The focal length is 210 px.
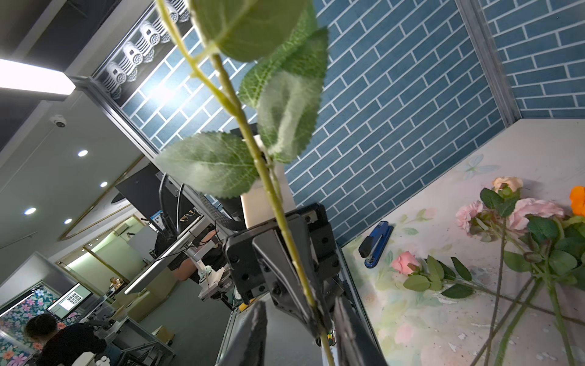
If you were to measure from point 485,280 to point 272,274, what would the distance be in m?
0.479

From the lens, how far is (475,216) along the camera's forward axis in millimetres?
468

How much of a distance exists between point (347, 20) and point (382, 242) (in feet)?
2.094

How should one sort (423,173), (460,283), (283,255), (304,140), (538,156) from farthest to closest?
(423,173), (538,156), (460,283), (283,255), (304,140)

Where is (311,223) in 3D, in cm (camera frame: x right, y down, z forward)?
(1.3, 2.9, 19.9)

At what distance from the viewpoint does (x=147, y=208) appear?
2.608 feet

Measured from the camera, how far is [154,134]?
27.21 inches

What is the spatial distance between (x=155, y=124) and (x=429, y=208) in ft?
3.018

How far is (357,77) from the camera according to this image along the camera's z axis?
66.4 centimetres

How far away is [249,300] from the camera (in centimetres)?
18.8

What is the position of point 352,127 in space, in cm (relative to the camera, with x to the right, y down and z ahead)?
(18.9, -20.3, 70.9)

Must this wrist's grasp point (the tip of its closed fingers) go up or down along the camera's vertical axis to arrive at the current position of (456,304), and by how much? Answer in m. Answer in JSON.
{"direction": "down", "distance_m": 0.161}

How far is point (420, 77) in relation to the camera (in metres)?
0.672

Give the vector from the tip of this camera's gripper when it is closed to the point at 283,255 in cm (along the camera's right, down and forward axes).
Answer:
(-0.9, -0.9, 4.7)

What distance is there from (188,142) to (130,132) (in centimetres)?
77.4

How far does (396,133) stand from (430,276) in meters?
0.450

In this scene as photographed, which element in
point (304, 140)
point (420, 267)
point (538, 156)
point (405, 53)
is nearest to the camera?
point (304, 140)

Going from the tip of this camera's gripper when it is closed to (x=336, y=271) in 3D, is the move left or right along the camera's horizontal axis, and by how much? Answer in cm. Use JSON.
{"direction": "right", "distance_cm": 3.7}

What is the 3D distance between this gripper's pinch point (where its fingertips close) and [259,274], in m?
0.096

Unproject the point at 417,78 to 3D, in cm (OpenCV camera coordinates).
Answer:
(39.1, -34.4, 67.3)

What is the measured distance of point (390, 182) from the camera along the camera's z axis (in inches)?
30.39

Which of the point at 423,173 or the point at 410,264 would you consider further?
the point at 423,173

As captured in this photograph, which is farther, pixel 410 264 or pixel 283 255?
pixel 410 264

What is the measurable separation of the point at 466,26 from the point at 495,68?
0.153 metres

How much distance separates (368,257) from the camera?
0.631 m

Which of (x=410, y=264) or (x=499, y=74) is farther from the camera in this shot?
(x=499, y=74)

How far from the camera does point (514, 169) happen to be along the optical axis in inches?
21.59
